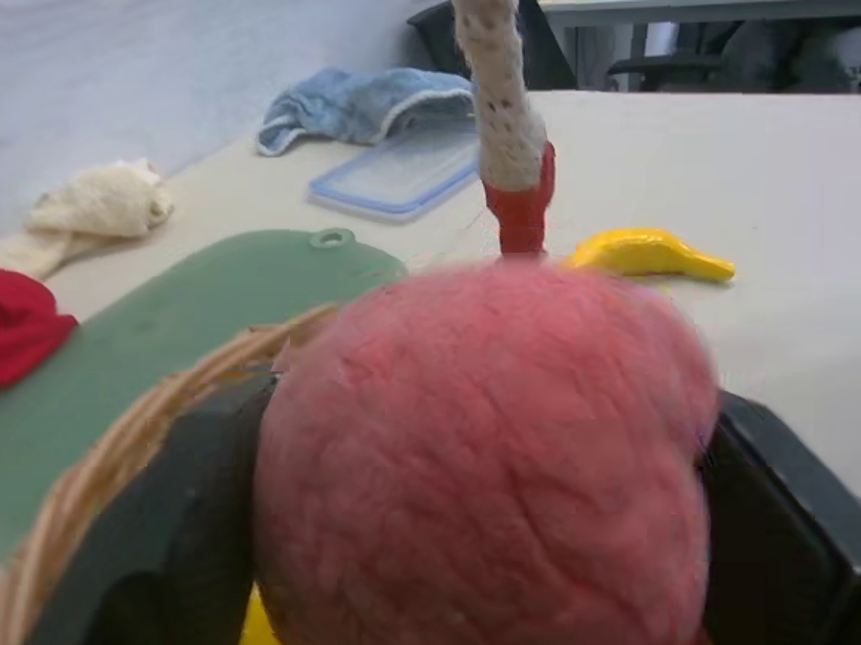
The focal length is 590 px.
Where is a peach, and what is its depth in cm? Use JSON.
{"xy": [489, 480], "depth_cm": 6.1}
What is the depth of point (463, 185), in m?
0.569
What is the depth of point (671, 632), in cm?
6.2
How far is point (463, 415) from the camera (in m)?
0.062
